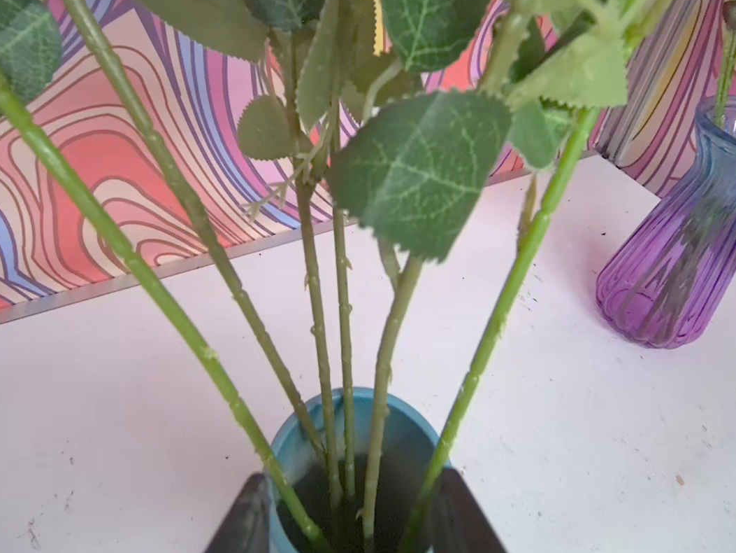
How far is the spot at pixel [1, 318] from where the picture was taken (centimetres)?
47.9 cm or so.
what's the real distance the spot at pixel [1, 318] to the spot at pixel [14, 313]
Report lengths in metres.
Roughly 0.012 m in a straight line.
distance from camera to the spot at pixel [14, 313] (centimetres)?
I'd say 48.3 cm.
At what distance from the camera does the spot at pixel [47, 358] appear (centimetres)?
The depth is 44.1 cm.
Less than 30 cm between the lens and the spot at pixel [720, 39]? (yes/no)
No
